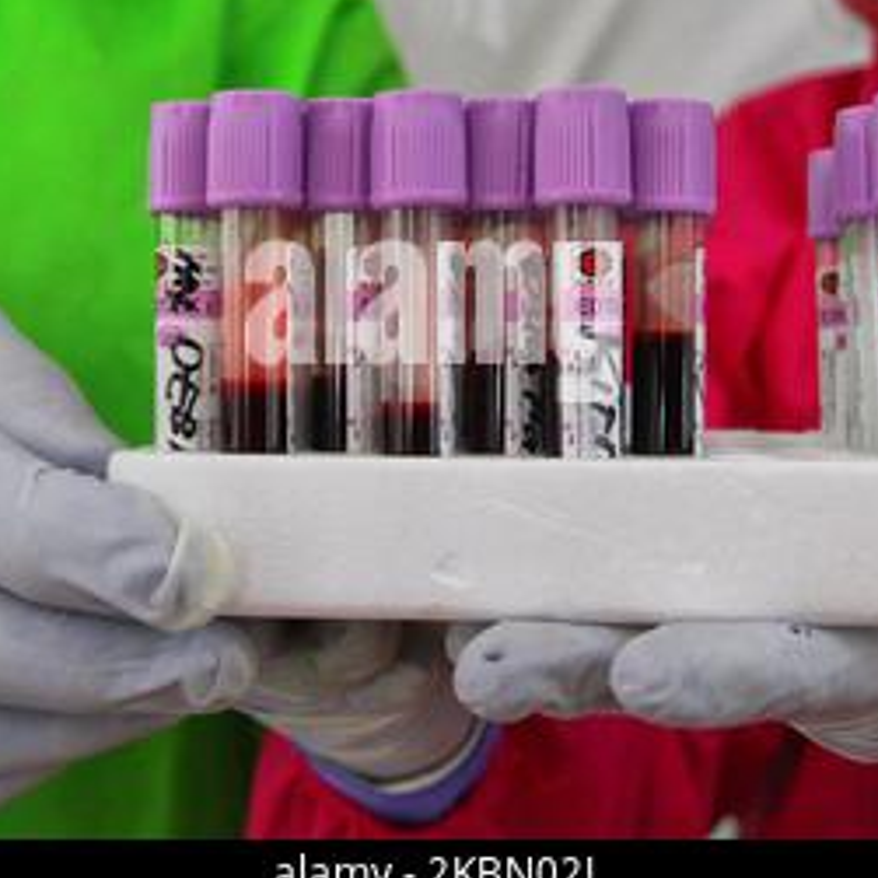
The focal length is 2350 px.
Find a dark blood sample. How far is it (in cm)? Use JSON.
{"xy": [662, 393], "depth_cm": 42.9}
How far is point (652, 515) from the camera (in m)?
0.397
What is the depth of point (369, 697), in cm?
44.3
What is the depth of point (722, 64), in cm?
56.6
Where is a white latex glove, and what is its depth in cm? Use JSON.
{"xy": [876, 669], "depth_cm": 41.0}
